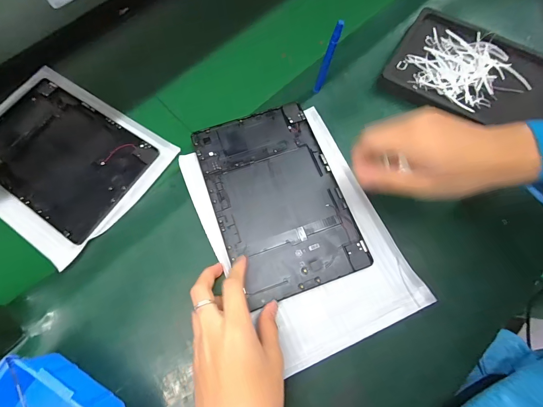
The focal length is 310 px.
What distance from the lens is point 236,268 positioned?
31.3cm

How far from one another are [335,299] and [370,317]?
0.131ft

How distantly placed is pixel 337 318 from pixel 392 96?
12.12 inches

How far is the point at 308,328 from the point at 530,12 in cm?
67.7

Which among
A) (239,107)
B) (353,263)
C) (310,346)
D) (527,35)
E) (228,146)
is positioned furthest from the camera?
(527,35)

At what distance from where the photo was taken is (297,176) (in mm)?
391

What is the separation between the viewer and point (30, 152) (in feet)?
1.36

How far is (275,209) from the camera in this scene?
1.245 feet

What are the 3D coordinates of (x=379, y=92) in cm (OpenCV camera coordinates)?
(15.5, -16.0, 44.1)

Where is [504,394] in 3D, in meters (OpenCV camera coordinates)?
(0.190, 0.156, 0.263)

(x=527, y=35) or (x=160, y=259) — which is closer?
(x=160, y=259)

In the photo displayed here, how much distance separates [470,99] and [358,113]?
0.14 metres

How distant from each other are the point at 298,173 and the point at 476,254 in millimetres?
237

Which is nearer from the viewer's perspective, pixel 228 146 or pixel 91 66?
pixel 228 146

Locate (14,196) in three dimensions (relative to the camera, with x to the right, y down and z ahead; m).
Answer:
(-0.335, -0.009, 0.387)

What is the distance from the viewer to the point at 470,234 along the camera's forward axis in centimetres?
38.5

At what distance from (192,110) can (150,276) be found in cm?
23.9

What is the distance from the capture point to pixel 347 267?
359mm

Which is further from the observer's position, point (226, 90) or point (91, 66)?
point (91, 66)

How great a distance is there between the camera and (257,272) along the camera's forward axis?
355mm

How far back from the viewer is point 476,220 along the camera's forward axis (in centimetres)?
38.4

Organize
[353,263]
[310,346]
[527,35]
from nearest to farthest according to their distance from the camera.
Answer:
[310,346], [353,263], [527,35]

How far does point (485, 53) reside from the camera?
0.43 m
